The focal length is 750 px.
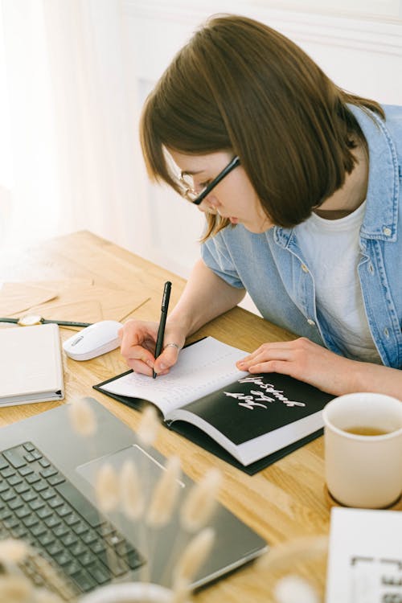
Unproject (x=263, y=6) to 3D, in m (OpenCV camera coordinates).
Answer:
(0.19, -0.89, 2.27)

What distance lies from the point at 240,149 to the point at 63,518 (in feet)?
1.75

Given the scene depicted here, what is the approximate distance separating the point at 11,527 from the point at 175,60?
26.1 inches

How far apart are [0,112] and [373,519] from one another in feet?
8.41

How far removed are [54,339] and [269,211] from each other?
0.47 metres

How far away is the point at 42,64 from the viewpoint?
9.70 ft

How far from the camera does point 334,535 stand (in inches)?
29.5

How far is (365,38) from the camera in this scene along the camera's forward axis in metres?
1.95

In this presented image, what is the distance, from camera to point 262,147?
1.03m

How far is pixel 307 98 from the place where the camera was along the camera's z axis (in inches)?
40.8

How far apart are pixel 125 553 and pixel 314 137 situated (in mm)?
614

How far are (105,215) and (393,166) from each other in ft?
7.33

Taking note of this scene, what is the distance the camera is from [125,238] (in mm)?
3299

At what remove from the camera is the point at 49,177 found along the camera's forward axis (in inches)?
123

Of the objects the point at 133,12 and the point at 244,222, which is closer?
the point at 244,222

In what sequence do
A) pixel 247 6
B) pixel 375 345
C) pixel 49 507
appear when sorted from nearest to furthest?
1. pixel 49 507
2. pixel 375 345
3. pixel 247 6

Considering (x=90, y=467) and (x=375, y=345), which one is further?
(x=375, y=345)

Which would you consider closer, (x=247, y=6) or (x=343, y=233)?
(x=343, y=233)

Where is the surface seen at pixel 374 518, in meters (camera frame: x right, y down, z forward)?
(0.18, 0.22, 0.76)

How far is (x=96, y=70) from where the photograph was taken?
3.05 meters

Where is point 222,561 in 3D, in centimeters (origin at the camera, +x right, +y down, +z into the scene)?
(2, 27, 79)

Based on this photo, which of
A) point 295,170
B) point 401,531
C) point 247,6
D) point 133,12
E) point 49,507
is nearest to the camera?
point 401,531

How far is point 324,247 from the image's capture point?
1.27 metres
